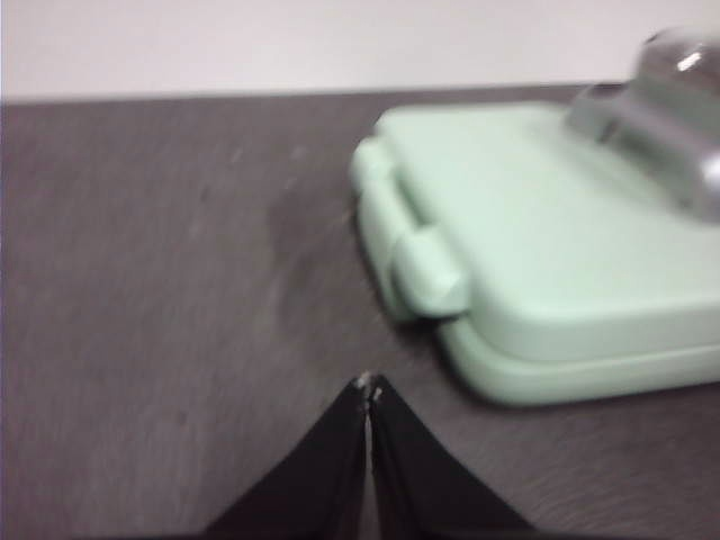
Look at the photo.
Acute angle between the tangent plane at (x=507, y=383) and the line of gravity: 6 degrees
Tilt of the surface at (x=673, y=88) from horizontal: 90 degrees
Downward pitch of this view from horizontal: 38 degrees
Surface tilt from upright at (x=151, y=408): 90 degrees
